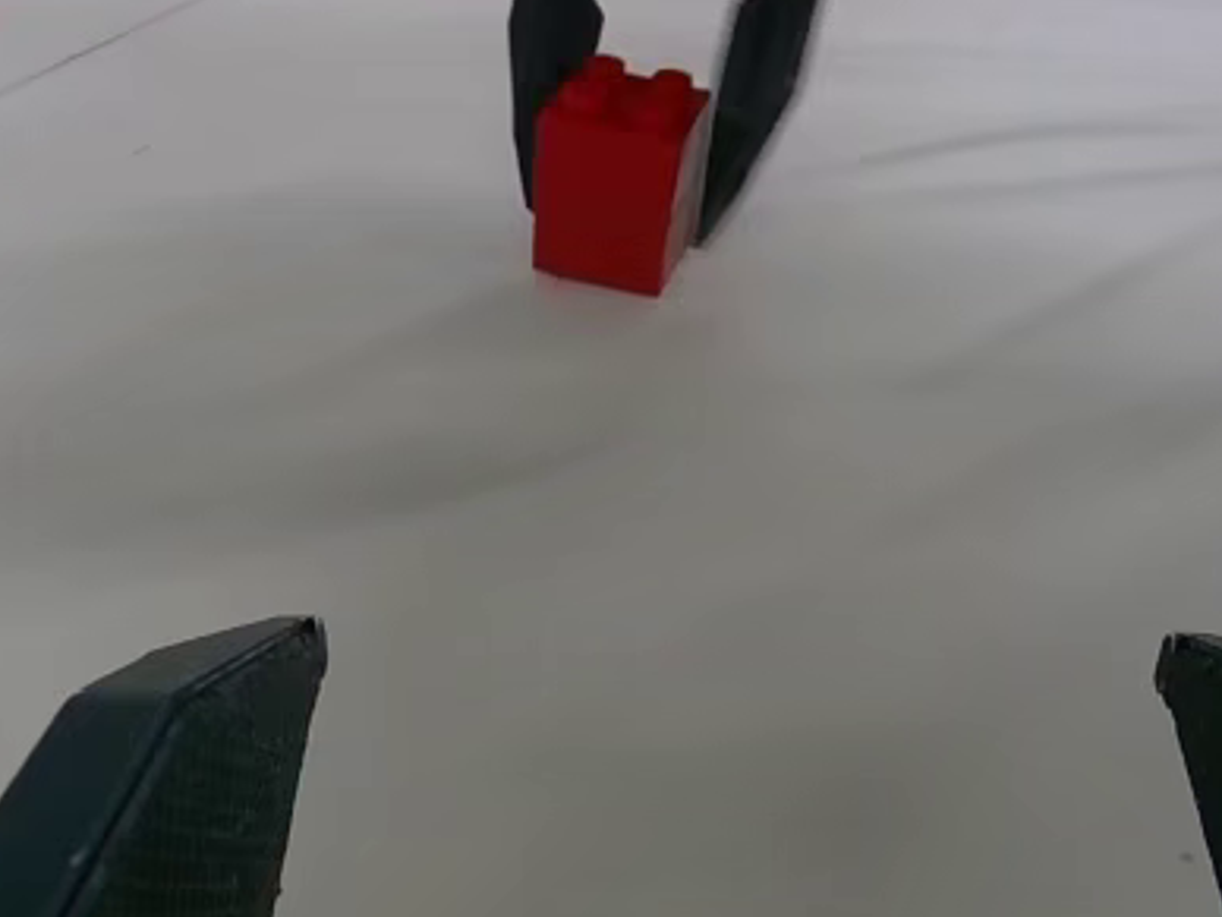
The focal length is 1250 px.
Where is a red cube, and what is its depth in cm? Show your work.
Pixel: (615, 171)
Edge pixels: (597, 285), (632, 70)
Span in the image = √((632 - 597)² + (285 - 70)²) = 218 px
Real span ≈ 4.9 cm
Distance from the camera = focal length × real span / span in the image = 1250 × 4.9 / 218 = 28.1 cm
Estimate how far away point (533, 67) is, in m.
0.294
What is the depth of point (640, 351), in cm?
27.5
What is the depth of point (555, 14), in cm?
29.2
